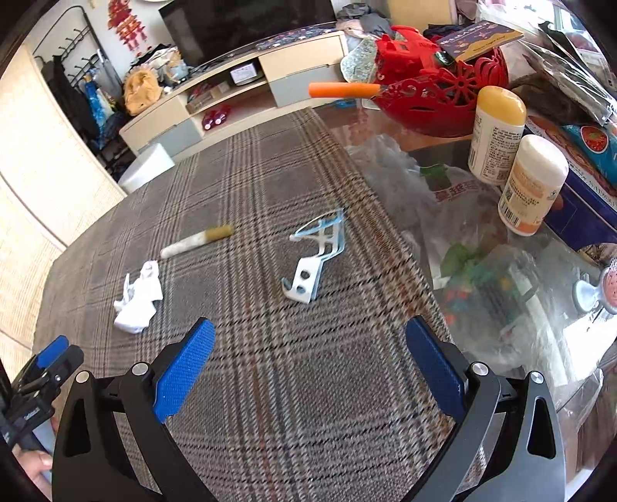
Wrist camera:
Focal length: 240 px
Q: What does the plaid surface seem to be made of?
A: Woven fabric
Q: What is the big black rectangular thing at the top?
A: It looks like a flat-screen television.
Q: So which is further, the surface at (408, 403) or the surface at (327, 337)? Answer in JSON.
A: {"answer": "surface at (327, 337)"}
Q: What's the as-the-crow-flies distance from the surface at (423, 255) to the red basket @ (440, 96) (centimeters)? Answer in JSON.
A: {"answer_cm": 18.7}
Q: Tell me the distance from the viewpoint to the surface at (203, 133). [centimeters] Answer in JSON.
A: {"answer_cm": 125.6}
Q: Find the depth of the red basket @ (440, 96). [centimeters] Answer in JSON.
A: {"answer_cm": 17.2}
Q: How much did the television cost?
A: I can't tell the television's price from a photo.
